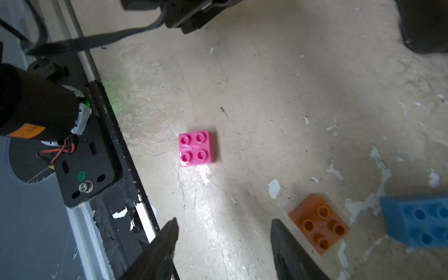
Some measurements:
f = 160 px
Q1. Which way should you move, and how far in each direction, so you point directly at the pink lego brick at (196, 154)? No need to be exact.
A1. Left: 26mm, then up: 8mm.

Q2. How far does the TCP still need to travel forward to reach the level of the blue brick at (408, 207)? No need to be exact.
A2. 28mm.

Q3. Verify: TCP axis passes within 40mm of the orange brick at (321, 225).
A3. Nope.

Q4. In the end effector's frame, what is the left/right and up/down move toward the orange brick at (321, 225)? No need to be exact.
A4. Right: 81mm, then down: 30mm.

